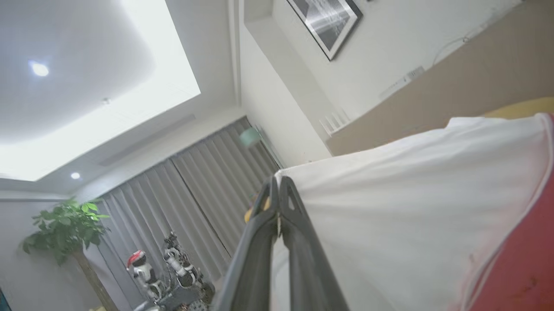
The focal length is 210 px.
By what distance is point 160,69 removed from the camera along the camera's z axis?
2.14 meters

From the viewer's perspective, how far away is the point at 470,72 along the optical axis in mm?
659

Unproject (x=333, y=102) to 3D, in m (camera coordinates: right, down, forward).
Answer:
(0.489, -0.551, 1.846)

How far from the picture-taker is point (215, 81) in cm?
280.2

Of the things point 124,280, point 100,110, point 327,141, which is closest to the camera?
point 327,141

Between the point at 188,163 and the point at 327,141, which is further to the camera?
the point at 188,163

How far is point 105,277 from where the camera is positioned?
271.9 centimetres

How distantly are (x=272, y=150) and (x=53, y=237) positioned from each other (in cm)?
282.8

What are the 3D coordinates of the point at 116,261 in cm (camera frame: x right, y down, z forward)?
(-233.0, 140.9, 299.2)

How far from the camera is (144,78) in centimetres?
213.0

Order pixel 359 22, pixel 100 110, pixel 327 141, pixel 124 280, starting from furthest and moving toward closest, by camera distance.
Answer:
pixel 124 280 → pixel 100 110 → pixel 327 141 → pixel 359 22

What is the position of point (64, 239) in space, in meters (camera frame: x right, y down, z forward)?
(-2.334, 0.825, 2.222)

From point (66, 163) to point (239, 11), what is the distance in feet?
8.56

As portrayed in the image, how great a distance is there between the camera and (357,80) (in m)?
1.48

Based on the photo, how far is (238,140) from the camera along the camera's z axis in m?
3.64

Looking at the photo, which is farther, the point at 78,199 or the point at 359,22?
the point at 78,199

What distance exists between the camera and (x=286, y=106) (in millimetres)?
2047

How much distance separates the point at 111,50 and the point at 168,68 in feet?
1.83

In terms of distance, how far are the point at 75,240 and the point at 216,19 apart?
285.0 cm

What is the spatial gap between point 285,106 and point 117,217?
3.00 m

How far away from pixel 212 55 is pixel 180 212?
2.31 m

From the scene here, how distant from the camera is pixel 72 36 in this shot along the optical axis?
141.5 cm

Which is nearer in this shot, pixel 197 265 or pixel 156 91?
pixel 156 91
